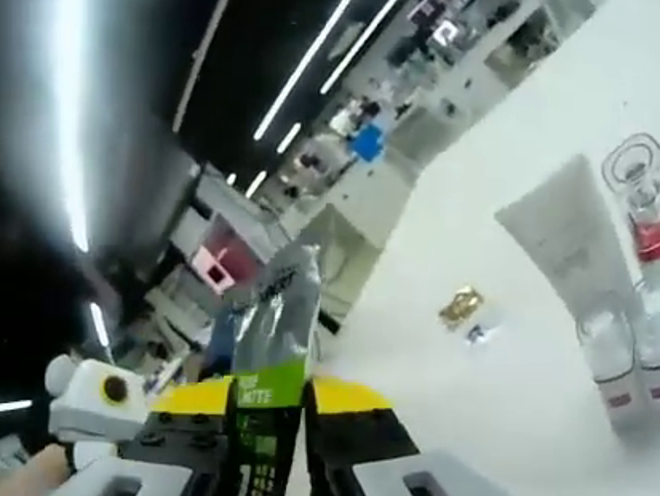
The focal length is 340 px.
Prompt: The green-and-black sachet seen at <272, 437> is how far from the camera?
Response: It's roughly 9.6 cm from the lens.

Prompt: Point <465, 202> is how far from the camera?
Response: It's roughly 70.1 cm from the lens.

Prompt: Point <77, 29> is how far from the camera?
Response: It's roughly 125.1 cm from the lens.

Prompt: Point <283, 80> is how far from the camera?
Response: It's roughly 453.0 cm from the lens.

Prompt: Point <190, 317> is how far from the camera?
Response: It's roughly 463.0 cm from the lens.

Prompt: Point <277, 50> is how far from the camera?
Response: It's roughly 387.0 cm from the lens.

